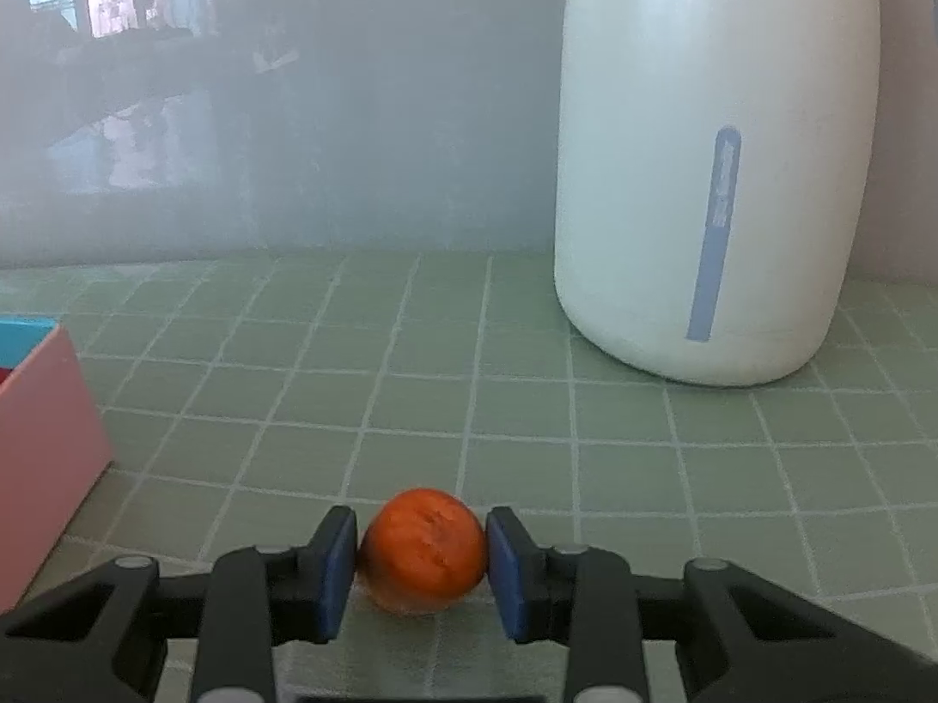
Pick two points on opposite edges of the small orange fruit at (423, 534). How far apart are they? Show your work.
True span ≈ 2.7 cm
Opposite edges: (423, 488), (423, 614)
Span in pixels = 614 − 488 = 126 px
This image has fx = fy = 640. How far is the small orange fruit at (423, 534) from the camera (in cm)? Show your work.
Distance = focal length × true span / span in pixels = 640 × 2.7 / 126 = 13.7 cm
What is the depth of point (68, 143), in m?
0.350
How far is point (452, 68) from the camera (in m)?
0.297
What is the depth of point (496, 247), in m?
0.346
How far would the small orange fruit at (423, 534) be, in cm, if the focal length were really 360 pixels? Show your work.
Distance = focal length × true span / span in pixels = 360 × 2.7 / 126 = 7.7 cm
